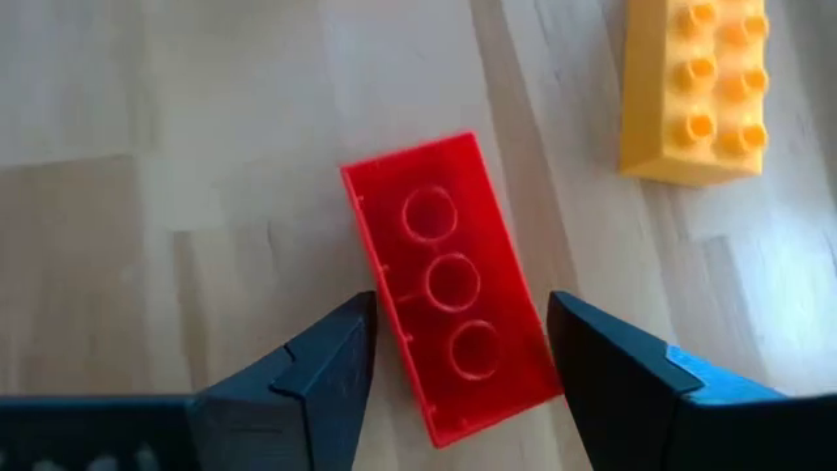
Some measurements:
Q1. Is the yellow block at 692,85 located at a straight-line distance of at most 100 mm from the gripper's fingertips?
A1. Yes

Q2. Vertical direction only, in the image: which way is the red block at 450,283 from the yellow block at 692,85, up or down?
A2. Down

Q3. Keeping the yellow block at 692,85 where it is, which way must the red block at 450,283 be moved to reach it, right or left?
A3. Right

